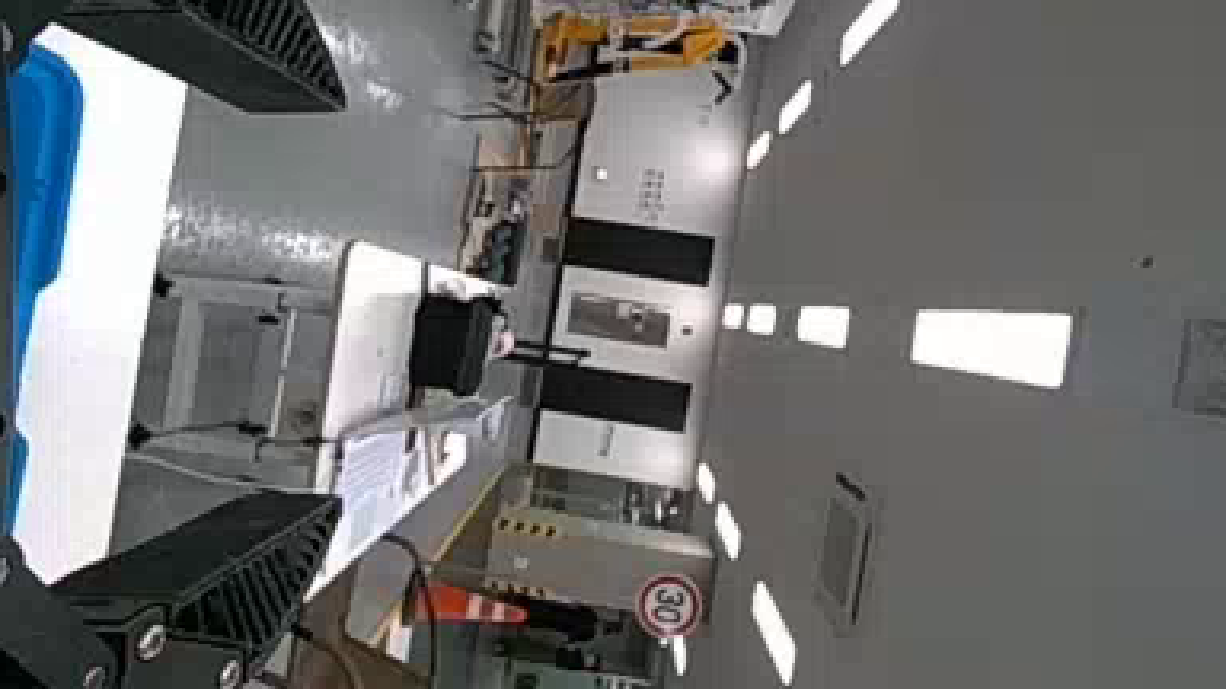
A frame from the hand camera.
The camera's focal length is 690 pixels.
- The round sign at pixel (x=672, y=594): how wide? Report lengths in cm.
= 44.4
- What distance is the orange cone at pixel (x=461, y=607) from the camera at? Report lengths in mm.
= 4724
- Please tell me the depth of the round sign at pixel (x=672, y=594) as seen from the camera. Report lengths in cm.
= 505.2
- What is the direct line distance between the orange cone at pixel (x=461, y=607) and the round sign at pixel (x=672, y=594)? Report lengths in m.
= 1.518
